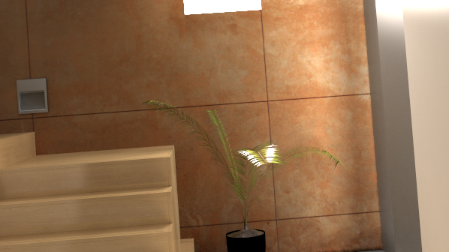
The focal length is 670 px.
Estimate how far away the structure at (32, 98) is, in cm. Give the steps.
Endpoints: (32, 78), (32, 113)
Real span ≈ 26.6 cm
Span in pixels = 113 − 78 = 35 px
Depth = focal length × real span ÷ span in pixels = 670 × 26.6 ÷ 35 = 509.2 cm
